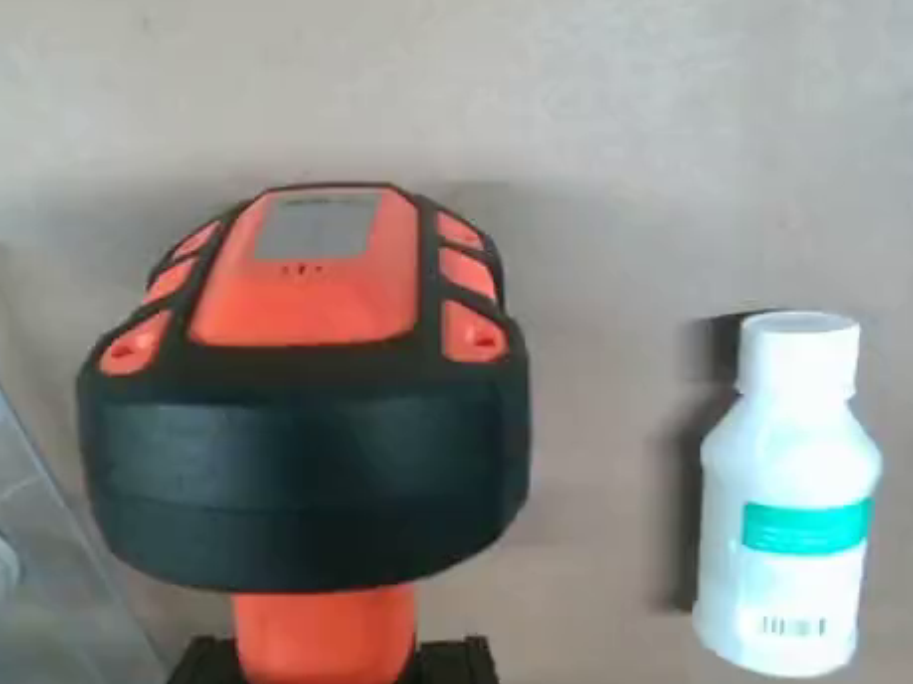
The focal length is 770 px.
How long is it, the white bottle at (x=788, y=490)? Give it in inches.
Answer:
4.0
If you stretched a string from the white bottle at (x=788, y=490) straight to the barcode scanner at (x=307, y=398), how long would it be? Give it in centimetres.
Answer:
16.8
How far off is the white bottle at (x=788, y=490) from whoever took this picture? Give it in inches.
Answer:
8.0
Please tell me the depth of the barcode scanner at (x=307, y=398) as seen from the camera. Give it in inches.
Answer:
3.2
